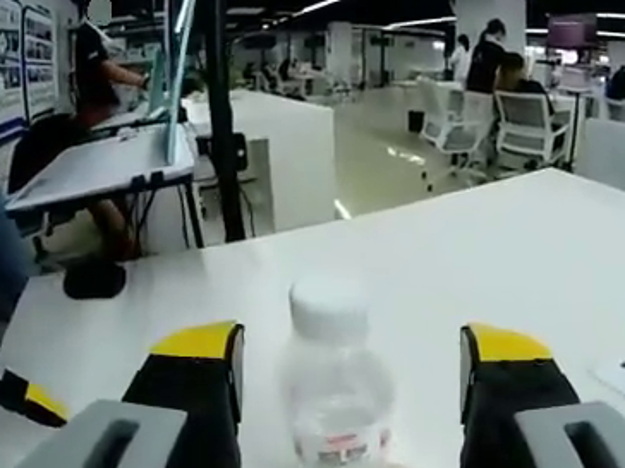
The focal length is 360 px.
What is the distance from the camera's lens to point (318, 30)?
4698 millimetres

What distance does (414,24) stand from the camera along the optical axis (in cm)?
473.0

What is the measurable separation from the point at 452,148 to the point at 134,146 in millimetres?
2515

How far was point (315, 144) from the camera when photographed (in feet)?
6.535

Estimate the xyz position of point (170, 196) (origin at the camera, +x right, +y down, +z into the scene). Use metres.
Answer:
(-0.630, -0.148, 1.517)

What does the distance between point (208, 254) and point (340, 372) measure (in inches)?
16.48

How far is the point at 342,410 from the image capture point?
0.484 ft

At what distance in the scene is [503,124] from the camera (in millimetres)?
2458

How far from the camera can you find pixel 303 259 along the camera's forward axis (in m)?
0.509

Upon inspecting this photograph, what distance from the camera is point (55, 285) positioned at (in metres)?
0.431

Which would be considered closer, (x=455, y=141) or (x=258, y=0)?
(x=455, y=141)

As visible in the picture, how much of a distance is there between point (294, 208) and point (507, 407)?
2060 mm

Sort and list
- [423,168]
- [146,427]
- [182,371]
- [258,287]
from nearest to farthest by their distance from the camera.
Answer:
[146,427], [182,371], [258,287], [423,168]

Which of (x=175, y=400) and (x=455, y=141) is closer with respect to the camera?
(x=175, y=400)

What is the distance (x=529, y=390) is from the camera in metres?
0.071

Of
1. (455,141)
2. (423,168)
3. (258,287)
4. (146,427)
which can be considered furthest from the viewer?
(423,168)

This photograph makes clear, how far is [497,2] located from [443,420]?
5.841 m

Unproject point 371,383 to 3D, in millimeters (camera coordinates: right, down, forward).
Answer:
(25, 68, 151)

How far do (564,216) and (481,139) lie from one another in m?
2.446

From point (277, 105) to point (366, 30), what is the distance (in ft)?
11.423

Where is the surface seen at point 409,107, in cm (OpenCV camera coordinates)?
(135.4, -176.2, 470.8)

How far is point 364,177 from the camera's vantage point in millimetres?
3260
